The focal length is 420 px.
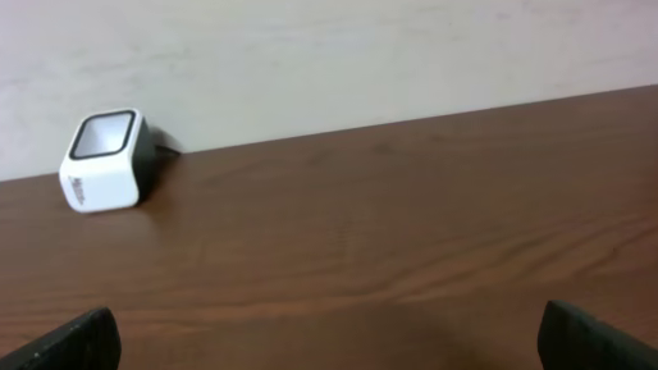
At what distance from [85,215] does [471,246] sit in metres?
0.449

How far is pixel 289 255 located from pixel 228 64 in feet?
0.953

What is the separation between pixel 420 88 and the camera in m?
0.589

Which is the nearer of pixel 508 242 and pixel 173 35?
pixel 508 242

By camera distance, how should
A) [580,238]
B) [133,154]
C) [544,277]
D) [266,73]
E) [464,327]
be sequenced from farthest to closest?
[266,73]
[133,154]
[580,238]
[544,277]
[464,327]

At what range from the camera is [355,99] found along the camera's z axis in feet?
1.929

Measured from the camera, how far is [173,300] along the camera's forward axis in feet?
1.176

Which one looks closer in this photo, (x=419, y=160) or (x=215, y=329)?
(x=215, y=329)

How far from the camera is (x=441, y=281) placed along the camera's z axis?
1.116ft

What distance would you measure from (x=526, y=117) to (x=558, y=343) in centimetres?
56.2

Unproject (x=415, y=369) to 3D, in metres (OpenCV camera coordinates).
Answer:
(0.058, 0.123, 0.276)

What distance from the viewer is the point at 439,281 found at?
0.340 meters

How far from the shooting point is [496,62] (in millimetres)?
581

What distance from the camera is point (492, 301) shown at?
315mm

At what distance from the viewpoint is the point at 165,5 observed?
0.506 meters

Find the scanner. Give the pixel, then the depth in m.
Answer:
[106, 163], 0.475 m

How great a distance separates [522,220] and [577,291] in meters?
0.092

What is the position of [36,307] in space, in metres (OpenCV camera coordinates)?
(-0.269, 0.113, 0.373)
